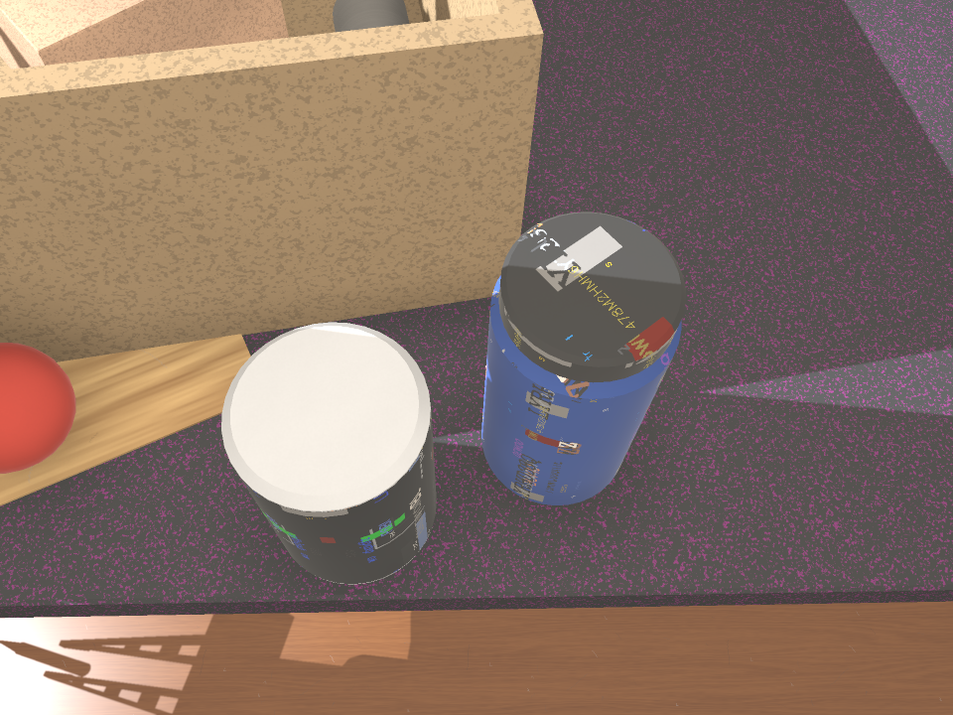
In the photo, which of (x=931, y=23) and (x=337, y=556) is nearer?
(x=337, y=556)

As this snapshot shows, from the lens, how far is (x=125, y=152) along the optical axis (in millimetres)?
305

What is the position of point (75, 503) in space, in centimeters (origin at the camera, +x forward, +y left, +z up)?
(38.2, 18.7, -6.8)

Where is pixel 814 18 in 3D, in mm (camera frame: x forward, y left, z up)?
(558, -231, 231)

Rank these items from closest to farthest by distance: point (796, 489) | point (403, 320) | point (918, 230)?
point (796, 489) < point (403, 320) < point (918, 230)

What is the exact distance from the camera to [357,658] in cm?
122.7

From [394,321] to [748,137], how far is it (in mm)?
251

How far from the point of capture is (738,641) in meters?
1.25

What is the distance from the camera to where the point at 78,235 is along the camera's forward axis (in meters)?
0.34

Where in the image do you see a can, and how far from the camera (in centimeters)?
(336, 448), 28.0 centimeters

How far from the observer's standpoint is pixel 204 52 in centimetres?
28.7

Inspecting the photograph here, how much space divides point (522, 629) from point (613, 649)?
5.56 inches

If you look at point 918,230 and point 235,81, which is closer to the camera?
point 235,81

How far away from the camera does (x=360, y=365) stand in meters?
0.30

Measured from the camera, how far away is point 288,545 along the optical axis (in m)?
0.34

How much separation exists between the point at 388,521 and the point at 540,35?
0.613ft

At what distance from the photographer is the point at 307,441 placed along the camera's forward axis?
28.1 centimetres

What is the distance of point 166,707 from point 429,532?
1.02m
